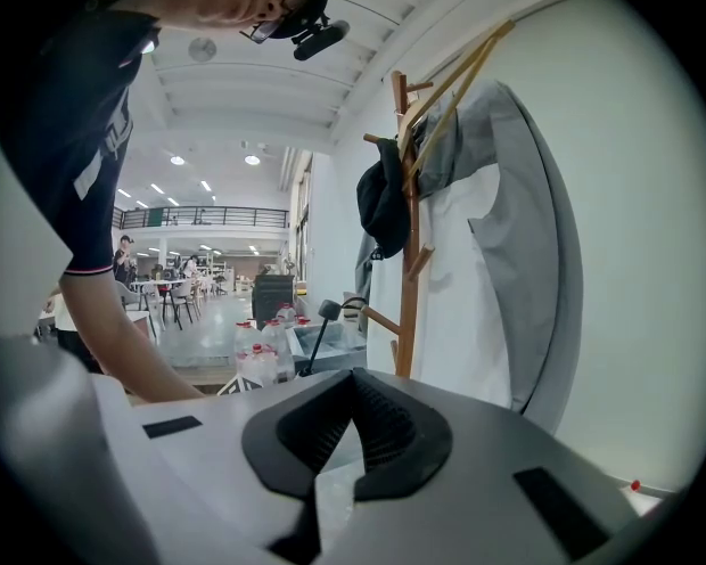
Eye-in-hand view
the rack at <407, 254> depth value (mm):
316
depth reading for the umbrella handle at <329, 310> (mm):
303
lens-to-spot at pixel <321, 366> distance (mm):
658
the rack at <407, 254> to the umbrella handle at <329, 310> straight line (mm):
178
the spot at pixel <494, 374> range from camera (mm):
157
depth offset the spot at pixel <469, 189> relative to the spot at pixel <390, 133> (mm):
-685
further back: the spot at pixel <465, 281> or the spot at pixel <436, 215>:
spot at pixel <436, 215>
